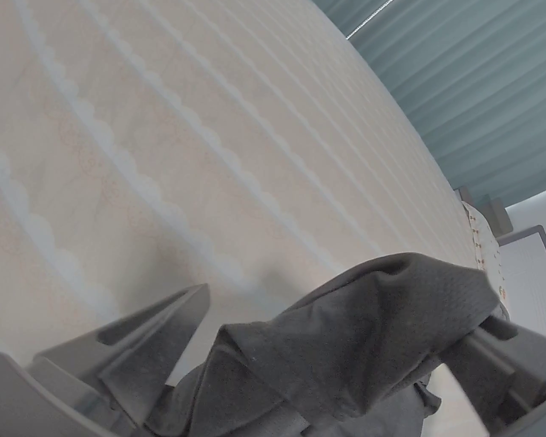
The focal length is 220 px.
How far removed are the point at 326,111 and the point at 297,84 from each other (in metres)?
0.071

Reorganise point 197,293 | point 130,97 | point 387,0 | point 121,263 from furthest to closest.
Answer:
point 387,0
point 130,97
point 121,263
point 197,293

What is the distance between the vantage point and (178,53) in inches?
7.99

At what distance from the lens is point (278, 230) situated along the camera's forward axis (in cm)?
21.6

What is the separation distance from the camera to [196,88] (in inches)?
8.11

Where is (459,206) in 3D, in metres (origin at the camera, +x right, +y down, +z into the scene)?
(0.992, -0.024, 0.932)

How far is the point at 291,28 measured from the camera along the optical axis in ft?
1.364

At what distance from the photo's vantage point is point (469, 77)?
2.478 ft

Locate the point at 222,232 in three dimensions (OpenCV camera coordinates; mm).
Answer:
(-41, 12, 183)

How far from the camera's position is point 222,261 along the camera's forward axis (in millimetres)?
175

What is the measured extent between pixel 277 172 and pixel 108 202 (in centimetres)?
16.2

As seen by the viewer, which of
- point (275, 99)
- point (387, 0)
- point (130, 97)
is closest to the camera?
point (130, 97)

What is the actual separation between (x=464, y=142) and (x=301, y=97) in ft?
4.535

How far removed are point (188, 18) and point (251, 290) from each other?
1.155 feet

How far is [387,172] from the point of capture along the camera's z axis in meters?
0.431

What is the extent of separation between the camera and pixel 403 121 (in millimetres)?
752

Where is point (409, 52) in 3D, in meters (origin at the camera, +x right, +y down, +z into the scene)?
(0.729, -0.887, 0.835)

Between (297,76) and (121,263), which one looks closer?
(121,263)

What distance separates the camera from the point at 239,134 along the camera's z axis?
0.223 meters

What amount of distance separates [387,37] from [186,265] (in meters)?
1.381

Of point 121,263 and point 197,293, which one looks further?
point 121,263

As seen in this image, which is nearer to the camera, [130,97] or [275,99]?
[130,97]

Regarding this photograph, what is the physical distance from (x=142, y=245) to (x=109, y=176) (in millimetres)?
55
